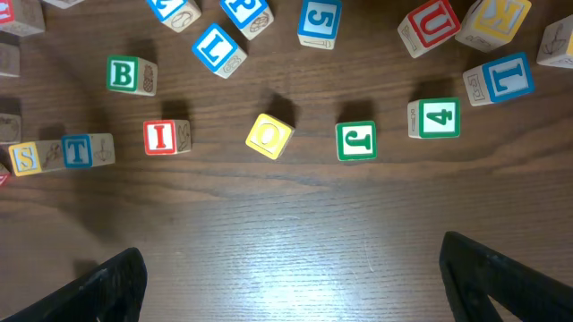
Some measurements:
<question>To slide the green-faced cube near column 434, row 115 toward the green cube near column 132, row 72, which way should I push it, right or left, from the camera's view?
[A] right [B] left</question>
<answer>B</answer>
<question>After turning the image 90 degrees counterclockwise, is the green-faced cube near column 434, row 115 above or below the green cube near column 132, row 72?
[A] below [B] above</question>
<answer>B</answer>
